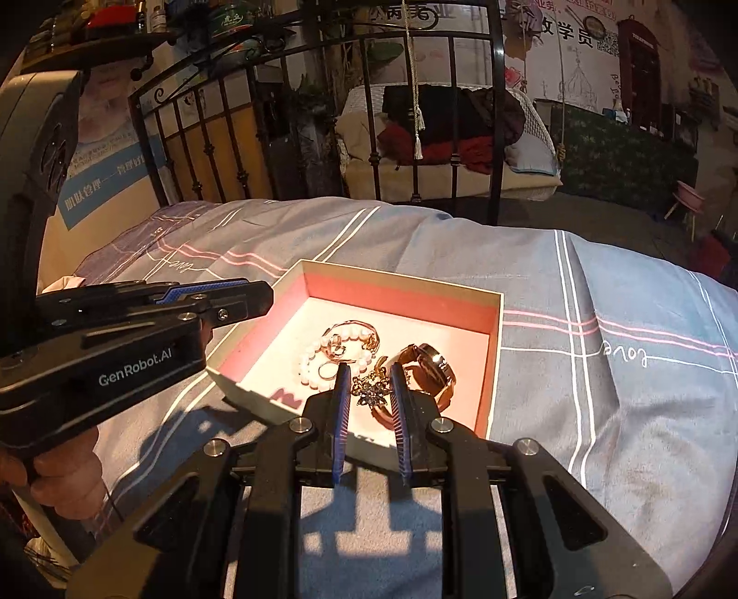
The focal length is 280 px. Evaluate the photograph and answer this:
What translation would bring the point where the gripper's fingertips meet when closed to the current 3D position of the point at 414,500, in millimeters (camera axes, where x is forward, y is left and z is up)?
(14, -28, -90)

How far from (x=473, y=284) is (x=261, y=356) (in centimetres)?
23.4

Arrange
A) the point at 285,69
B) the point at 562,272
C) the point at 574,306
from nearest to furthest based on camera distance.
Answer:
the point at 574,306 < the point at 562,272 < the point at 285,69

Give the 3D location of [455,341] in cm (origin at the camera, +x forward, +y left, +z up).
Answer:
(24.7, -7.8, -4.0)

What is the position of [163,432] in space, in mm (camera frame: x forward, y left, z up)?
(174, 173, -115)

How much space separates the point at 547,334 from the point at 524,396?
3.04 inches

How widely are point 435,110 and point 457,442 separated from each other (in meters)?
1.536

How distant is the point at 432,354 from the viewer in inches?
7.49

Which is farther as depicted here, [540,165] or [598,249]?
[540,165]

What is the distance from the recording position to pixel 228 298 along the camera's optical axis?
0.388 feet

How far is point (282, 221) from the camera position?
45.0 centimetres

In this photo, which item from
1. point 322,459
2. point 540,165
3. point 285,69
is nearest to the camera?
point 322,459

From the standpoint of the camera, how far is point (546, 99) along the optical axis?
1.428m

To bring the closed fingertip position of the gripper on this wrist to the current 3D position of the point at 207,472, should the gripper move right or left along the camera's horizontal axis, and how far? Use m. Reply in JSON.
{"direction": "left", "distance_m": 0.042}

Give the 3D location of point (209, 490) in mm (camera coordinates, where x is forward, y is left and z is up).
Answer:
(47, 37, -45)

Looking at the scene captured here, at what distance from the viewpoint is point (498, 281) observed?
0.297 meters

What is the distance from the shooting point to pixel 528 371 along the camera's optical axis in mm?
206

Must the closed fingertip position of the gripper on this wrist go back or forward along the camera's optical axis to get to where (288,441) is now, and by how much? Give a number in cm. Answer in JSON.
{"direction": "back", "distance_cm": 6.1}

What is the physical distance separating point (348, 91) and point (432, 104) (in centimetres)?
68.2

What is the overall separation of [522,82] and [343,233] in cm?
183.9

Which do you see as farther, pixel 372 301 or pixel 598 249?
pixel 598 249

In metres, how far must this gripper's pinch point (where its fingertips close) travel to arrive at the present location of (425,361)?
0.082

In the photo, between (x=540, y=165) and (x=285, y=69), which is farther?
(x=540, y=165)

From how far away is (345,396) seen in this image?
9.5 centimetres

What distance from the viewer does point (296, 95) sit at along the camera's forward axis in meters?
1.679

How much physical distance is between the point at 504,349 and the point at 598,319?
117 millimetres

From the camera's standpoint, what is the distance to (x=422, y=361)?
206mm
